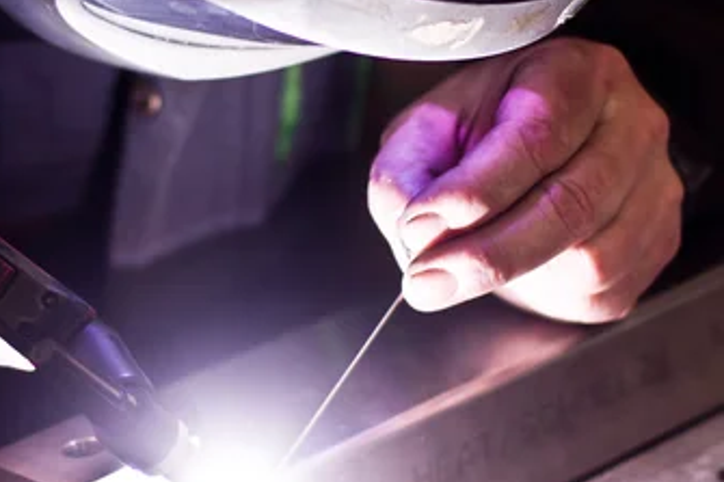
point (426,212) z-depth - 836 millimetres.
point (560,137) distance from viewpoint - 879 millimetres.
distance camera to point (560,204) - 867 millimetres.
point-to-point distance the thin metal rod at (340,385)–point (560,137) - 125 millimetres.
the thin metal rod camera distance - 841 millimetres.
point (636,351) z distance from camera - 887 millimetres.
